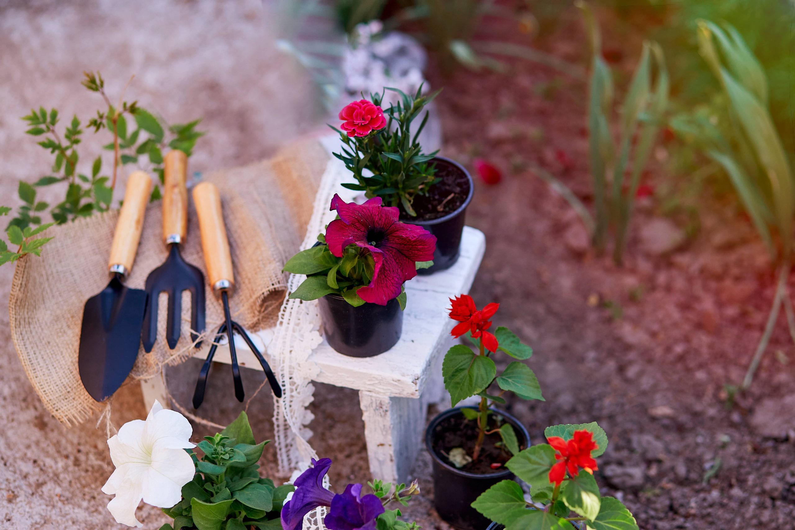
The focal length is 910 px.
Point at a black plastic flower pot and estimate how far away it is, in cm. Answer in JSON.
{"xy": [447, 224], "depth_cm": 82.0}
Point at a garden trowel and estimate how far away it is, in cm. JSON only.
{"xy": [116, 303], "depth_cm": 83.7}
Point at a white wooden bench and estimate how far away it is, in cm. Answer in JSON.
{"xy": [392, 369], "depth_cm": 79.5}
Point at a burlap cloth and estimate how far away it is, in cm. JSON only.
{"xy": [85, 273], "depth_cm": 86.9}
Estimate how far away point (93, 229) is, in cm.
90.4
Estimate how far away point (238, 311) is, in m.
0.83
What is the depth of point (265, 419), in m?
0.98
